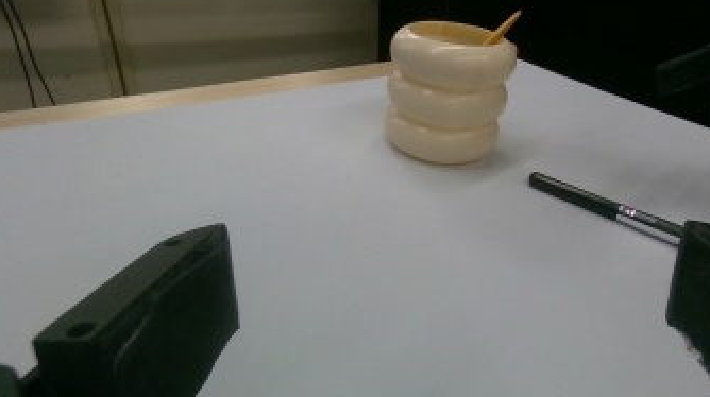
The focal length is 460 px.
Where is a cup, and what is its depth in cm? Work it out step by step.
Position in the image: (447, 96)
Edge pixels: (387, 86), (507, 99)
Size in the image = √((507 - 387)² + (99 - 86)²) = 121 px
Actual size ≈ 10.0 cm
Depth = focal length × actual size / size in the image = 460 × 10.0 / 121 = 38.0 cm
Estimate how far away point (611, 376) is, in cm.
22.5
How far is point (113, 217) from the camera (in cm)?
28.5
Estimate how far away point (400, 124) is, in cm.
38.6
